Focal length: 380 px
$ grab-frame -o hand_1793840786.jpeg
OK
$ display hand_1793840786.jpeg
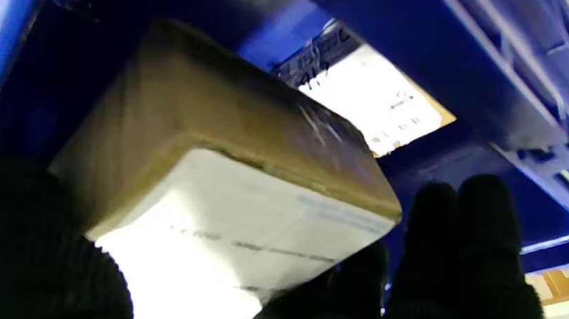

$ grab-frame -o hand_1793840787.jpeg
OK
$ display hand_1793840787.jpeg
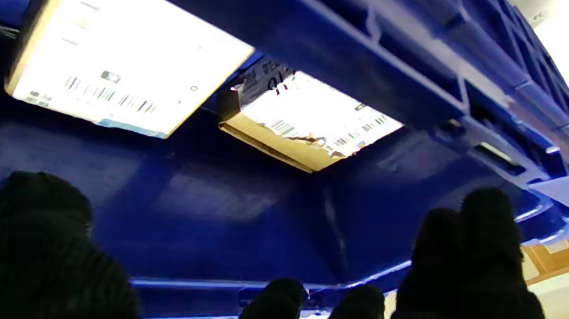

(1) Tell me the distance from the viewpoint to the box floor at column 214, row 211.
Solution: Approximately 25.3 cm
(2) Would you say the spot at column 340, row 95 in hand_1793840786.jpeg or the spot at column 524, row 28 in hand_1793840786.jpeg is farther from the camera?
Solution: The spot at column 340, row 95 in hand_1793840786.jpeg
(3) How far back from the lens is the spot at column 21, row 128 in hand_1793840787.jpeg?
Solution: Approximately 20.1 cm
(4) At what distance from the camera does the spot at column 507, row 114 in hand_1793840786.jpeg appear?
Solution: Approximately 7.2 cm
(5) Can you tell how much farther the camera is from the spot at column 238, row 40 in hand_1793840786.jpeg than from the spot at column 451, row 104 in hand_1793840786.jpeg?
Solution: Approximately 16.9 cm
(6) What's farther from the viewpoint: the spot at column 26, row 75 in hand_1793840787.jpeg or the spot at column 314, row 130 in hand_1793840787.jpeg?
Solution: The spot at column 314, row 130 in hand_1793840787.jpeg
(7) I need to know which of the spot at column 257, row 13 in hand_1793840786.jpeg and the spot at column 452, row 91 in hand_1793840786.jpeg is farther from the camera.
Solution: The spot at column 257, row 13 in hand_1793840786.jpeg
